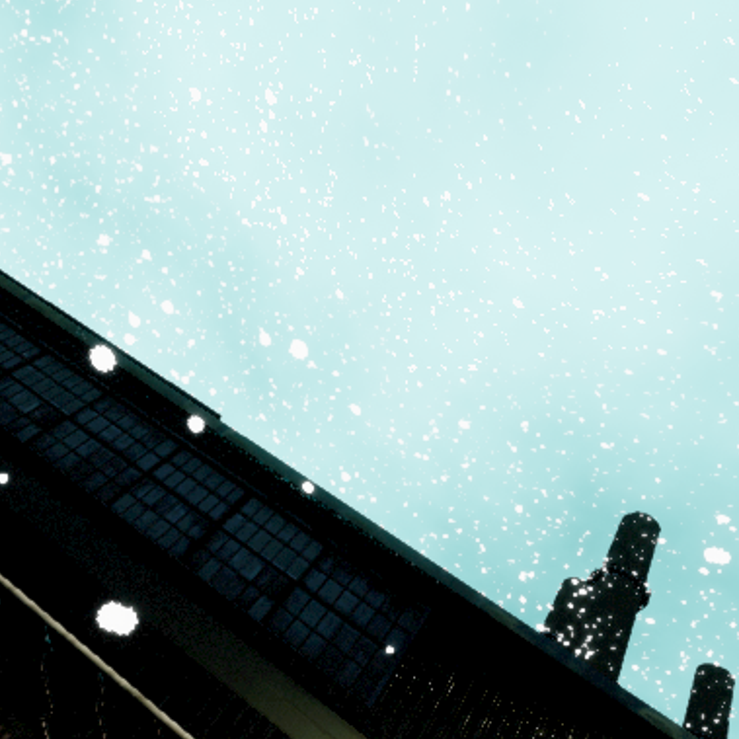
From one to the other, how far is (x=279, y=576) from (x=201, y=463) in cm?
197

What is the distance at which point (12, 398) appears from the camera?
8127 mm

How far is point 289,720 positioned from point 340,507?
8.83ft

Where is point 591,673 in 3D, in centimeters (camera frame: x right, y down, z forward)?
(248, 351, 697)

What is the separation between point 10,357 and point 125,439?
7.54 ft

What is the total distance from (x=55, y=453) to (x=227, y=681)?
377 centimetres

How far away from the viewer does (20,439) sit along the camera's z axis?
754 centimetres

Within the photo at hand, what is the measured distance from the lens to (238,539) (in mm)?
7397

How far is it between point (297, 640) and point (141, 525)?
2.34 metres

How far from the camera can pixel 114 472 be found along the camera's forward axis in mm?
7648

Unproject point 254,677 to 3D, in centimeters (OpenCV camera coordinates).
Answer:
(-121, 322, 601)

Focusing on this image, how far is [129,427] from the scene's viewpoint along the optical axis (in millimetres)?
8287

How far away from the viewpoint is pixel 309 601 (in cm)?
701

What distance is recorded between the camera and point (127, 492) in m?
7.48

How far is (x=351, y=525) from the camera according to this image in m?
7.76

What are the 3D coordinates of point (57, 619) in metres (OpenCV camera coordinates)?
(-3.24, 2.61, 5.90)

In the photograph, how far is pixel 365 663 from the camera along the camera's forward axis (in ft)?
21.7

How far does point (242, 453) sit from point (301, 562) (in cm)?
173
